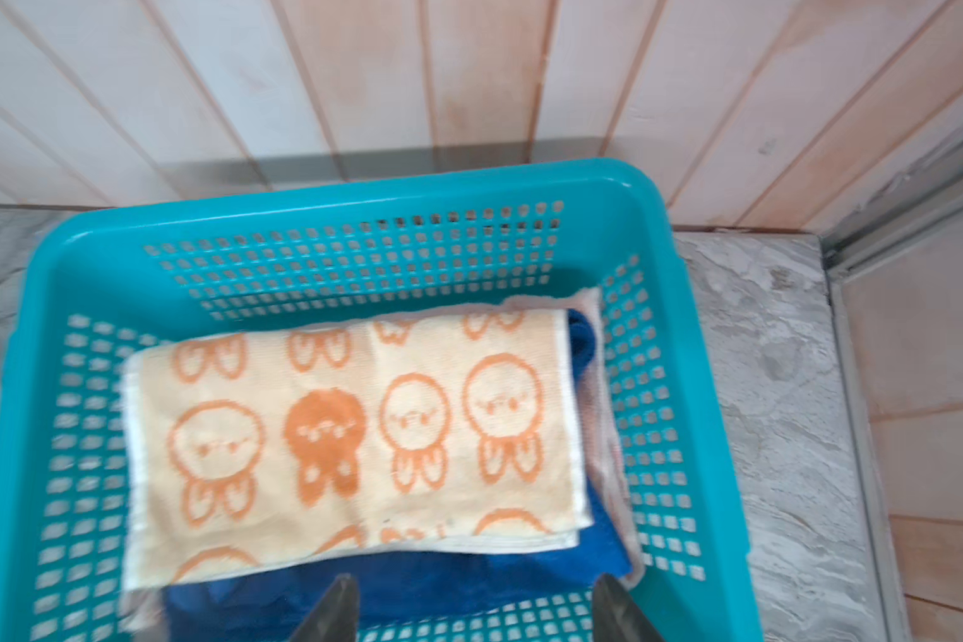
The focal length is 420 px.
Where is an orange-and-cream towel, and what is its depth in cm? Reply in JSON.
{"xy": [355, 438], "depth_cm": 26.6}
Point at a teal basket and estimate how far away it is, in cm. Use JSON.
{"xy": [358, 202], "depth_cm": 23.5}
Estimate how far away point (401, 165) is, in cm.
30.9
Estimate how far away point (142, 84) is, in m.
0.253
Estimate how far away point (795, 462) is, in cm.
30.3
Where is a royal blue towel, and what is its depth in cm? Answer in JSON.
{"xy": [395, 596], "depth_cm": 25.6}
